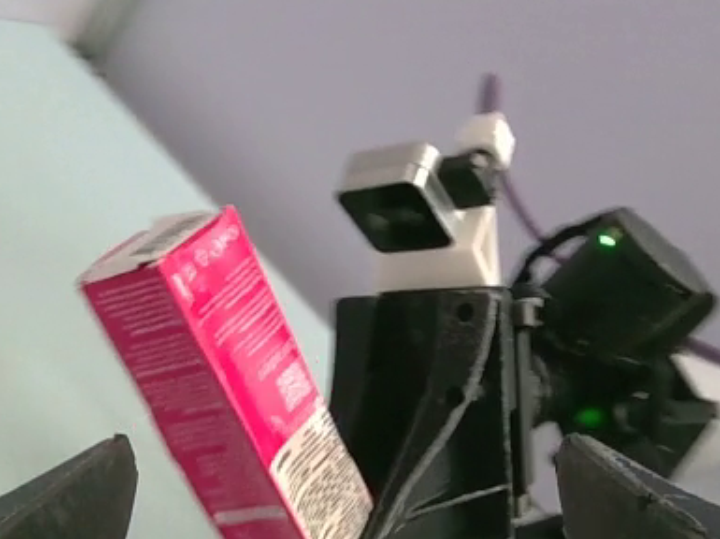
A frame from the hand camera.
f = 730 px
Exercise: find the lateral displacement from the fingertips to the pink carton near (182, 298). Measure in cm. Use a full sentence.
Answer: To line the gripper up with the pink carton near (182, 298), it needs to move 4.3cm to the left.
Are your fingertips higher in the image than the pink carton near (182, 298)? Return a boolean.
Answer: False.
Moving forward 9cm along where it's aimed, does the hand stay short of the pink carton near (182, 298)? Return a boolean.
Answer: false
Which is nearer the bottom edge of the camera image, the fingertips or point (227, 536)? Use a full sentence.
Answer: Point (227, 536) is closer to the bottom edge than the fingertips.
